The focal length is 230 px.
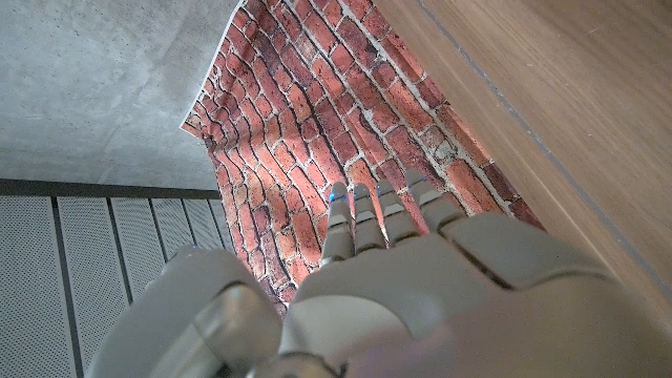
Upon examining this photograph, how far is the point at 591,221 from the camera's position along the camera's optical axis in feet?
1.028

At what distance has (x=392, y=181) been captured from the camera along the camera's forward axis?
613mm

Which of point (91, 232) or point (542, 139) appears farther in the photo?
point (91, 232)

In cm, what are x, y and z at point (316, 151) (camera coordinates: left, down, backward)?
(4.5, -12.6, -73.1)

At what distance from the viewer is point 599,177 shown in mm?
248

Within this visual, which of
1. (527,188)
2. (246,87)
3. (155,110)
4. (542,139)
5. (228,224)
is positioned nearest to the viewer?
(542,139)

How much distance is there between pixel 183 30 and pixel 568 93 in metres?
1.167

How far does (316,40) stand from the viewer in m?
0.848

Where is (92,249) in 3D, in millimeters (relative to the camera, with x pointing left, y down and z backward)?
(1162, 242, -1140)

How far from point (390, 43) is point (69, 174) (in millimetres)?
1562

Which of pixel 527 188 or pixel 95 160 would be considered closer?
pixel 527 188

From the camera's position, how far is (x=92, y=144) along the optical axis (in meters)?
1.088

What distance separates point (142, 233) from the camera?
1.345 m

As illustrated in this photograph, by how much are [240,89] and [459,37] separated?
0.930 m

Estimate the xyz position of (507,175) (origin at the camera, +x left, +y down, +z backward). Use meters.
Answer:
(-0.395, -0.040, -0.523)

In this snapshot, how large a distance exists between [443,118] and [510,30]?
1.284 ft

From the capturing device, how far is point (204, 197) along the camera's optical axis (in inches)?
69.88

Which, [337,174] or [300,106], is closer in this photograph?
[337,174]

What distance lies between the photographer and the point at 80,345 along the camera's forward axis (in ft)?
3.089

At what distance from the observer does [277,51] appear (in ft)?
3.092

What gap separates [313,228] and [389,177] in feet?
0.928

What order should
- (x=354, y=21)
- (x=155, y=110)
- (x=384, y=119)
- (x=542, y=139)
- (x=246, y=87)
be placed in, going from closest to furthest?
(x=542, y=139) < (x=384, y=119) < (x=354, y=21) < (x=246, y=87) < (x=155, y=110)

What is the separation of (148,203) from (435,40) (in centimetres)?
171.7
